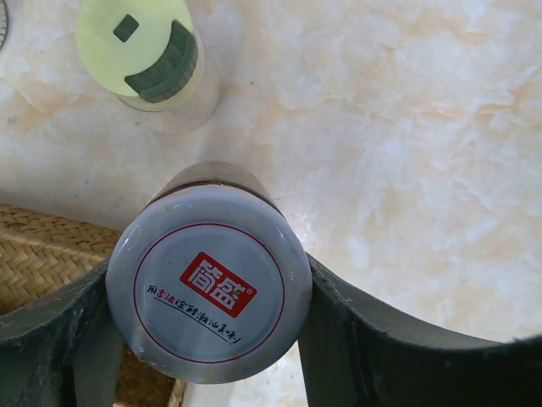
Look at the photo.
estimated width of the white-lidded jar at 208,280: 5.9 cm
